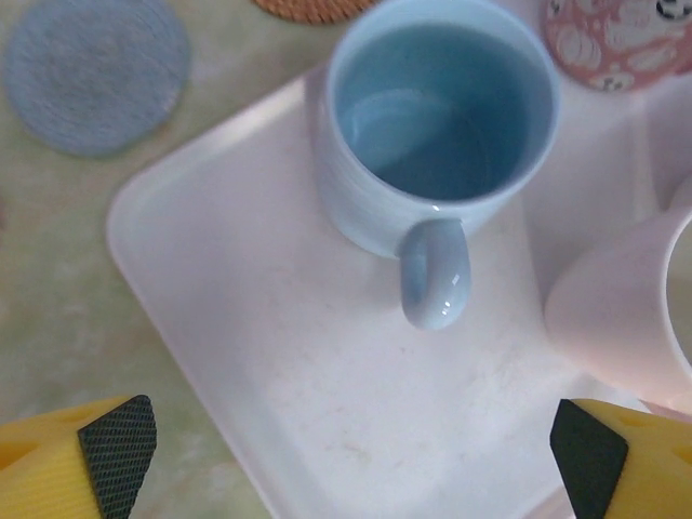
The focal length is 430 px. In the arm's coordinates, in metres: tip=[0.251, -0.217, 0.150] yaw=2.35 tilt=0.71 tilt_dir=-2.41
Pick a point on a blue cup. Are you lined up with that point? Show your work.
Blue cup: at (438, 120)
Where the gripper would land, going straight down: (341, 363)
Offset right in the image ~ 0.052 m
Offset up in the image ~ 0.134 m
Image right, in the arm's axes = (cos(yaw), sin(yaw)) = (cos(2.35), sin(2.35)) = (-0.703, 0.711)
Image up, in the arm's axes = (-sin(yaw), cos(yaw)) = (-0.711, -0.703)
Move = offset right * image right + offset up * image up = 0.052 * (-0.703, 0.711) + 0.134 * (-0.711, -0.703) = (-0.132, -0.057) m
Target = tip + move = (0.251, -0.217) + (-0.132, -0.057) = (0.119, -0.274) m
Length of the move = sqrt((-0.132)**2 + (-0.057)**2) = 0.144 m
Lined up (within 0.02 m)? 0.144 >= 0.02, so no
